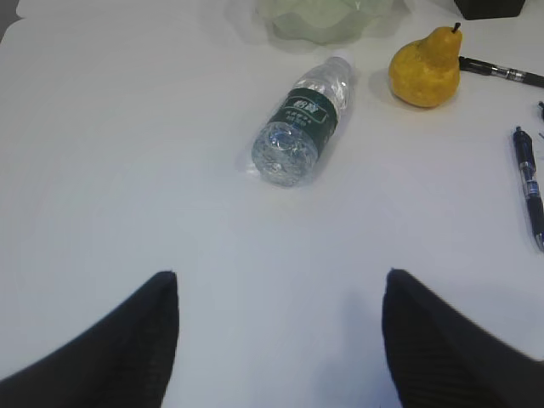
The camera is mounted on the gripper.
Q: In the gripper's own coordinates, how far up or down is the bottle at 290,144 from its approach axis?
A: 2.6 cm down
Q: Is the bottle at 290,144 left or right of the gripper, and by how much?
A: 1.2 cm right
